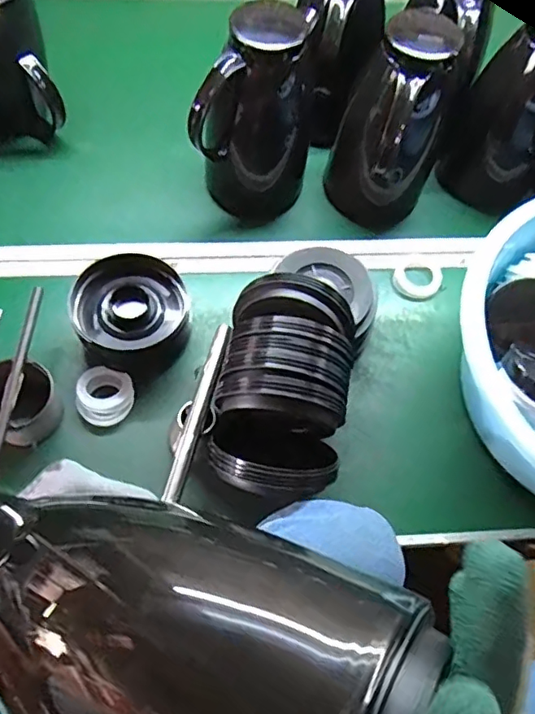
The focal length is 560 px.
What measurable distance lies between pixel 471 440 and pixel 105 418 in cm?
39.6

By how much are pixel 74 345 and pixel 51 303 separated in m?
0.057

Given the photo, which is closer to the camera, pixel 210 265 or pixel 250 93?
pixel 250 93

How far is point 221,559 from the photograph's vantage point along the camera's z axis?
300 mm

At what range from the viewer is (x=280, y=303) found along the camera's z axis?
543 mm

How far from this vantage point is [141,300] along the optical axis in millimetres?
612

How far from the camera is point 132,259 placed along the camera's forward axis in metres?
0.608

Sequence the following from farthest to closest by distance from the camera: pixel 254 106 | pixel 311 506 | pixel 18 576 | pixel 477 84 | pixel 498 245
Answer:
pixel 477 84 > pixel 254 106 > pixel 498 245 > pixel 311 506 > pixel 18 576

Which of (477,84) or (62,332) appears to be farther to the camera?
(477,84)

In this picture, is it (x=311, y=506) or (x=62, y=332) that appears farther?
(x=62, y=332)

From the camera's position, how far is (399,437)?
613 mm

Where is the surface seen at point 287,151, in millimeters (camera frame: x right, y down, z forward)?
(23, -244, 679)

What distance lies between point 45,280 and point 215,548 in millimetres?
469

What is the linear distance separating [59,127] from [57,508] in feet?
2.018

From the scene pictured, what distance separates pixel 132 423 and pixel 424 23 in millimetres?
549

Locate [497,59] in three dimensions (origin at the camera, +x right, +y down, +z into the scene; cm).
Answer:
(26.4, -34.2, 67.1)

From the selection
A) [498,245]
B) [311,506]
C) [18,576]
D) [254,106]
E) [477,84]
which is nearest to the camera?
[18,576]

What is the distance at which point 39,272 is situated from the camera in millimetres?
676

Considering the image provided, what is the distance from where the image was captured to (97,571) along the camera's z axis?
0.920 feet

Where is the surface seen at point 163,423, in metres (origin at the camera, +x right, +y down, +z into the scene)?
(-0.113, 0.072, 0.598)

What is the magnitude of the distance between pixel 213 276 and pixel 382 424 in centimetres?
27.6

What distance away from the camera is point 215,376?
55.0 centimetres

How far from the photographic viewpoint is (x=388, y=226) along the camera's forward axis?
767 millimetres
